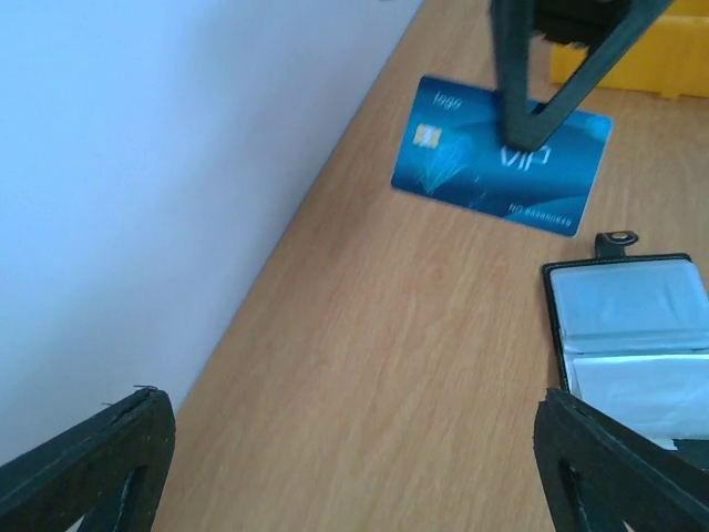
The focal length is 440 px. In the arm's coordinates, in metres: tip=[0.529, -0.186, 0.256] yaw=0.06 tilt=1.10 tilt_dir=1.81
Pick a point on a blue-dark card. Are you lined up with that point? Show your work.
Blue-dark card: at (454, 160)
Where the gripper would land if lowered vertically: (472, 520)
Gap right in the image ≈ 0.030 m, ignoring height (the point only appears left of the landing spot because of the viewpoint)
Gap up in the image ≈ 0.121 m
Image right, in the arm's axes = (cos(yaw), sin(yaw)) = (cos(0.06), sin(0.06)) = (0.998, 0.060)
Image up, in the arm's axes = (-sin(yaw), cos(yaw)) = (-0.060, 0.998)
Move = gap right * image right + gap up * image up = 0.030 * (0.998, 0.060) + 0.121 * (-0.060, 0.998) = (0.023, 0.123) m
New position = tip + move = (0.529, -0.186) + (0.023, 0.123) = (0.552, -0.063) m
Distance to move = sqrt(0.023^2 + 0.123^2) = 0.125 m
Lined up (within 0.02 m)? 0.125 >= 0.02, so no
